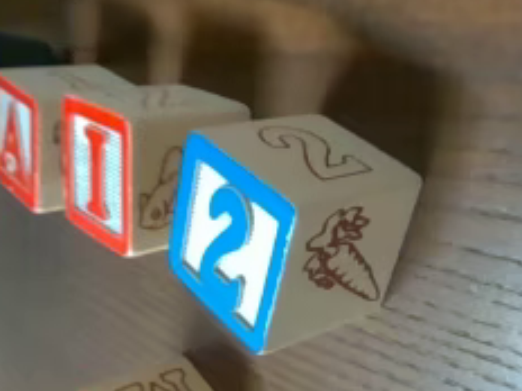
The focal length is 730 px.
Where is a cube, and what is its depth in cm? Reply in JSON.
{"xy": [293, 201], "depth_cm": 10.9}
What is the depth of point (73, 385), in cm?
26.0
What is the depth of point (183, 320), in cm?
19.5
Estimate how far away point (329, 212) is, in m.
0.113
